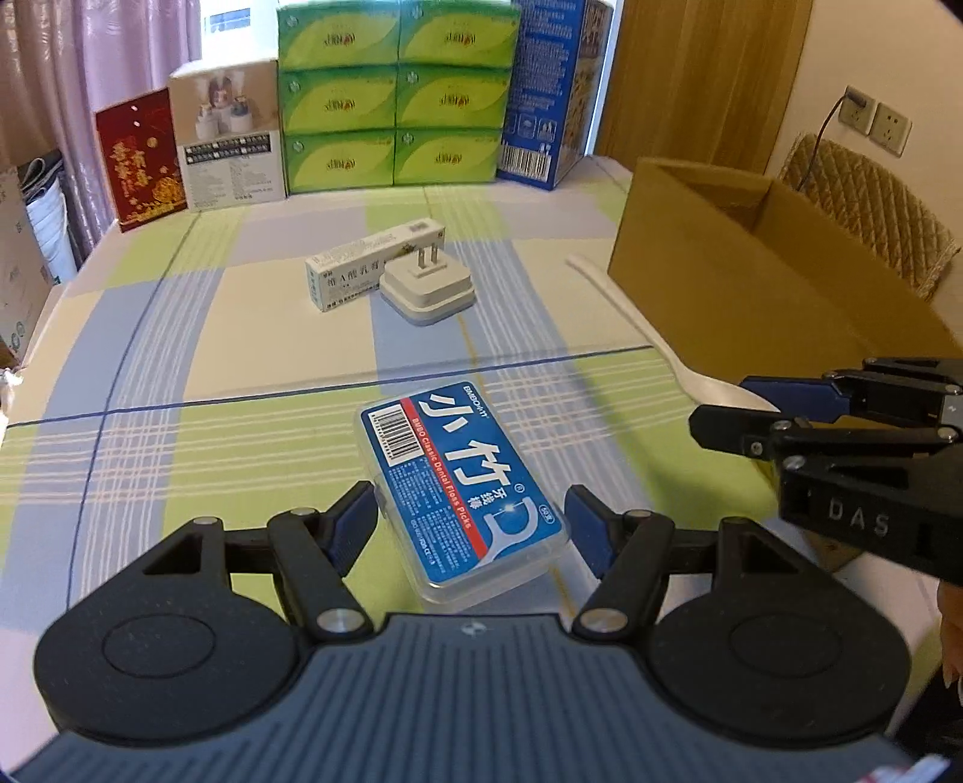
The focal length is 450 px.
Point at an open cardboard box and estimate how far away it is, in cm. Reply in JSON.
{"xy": [722, 271], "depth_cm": 27.4}
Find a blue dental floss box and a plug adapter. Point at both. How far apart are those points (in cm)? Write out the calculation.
Blue dental floss box: at (463, 488), depth ~ 14.4 cm
Plug adapter: at (427, 289), depth ~ 33.2 cm
Difference across the image ~ 11.0 cm
Depth difference = 33.2 - 14.4 = 18.8 cm
Straight-line distance = sqrt(difference across the image**2 + depth difference**2) = sqrt(11.0**2 + 18.8**2) = 21.8 cm
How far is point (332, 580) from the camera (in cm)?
7.1
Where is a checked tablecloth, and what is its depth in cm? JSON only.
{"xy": [180, 336], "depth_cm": 31.1}
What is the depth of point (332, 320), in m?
0.340
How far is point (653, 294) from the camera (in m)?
0.357
